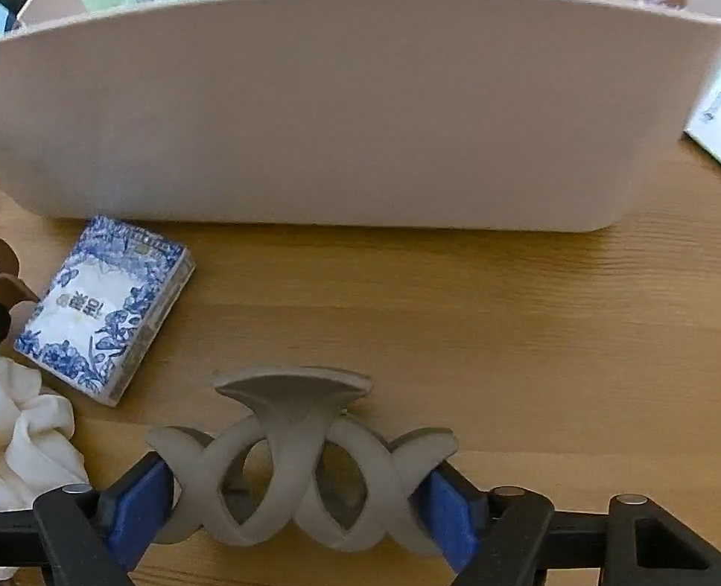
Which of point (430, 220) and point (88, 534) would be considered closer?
point (88, 534)

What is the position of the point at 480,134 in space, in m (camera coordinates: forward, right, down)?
(0.152, 0.035, -0.045)

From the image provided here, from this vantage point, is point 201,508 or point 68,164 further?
point 68,164

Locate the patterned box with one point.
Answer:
[106,310]

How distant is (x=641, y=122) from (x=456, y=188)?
67 millimetres

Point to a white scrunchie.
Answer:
(2, 441)

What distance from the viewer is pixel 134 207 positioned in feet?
0.688

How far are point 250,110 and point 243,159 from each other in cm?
2.6

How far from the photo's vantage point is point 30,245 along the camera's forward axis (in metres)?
0.236

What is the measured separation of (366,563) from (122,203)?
0.165 metres

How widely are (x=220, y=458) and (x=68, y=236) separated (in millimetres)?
168

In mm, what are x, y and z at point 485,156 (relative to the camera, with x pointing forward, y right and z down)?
(162, 38, -41)

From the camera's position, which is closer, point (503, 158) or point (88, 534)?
point (88, 534)

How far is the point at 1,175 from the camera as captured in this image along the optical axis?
0.188 m

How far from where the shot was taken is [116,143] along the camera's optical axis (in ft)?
0.546

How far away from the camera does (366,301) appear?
0.699 feet

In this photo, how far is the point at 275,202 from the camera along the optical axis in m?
0.200

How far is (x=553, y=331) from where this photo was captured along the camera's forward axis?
0.205m

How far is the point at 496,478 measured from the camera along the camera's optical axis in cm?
18.2
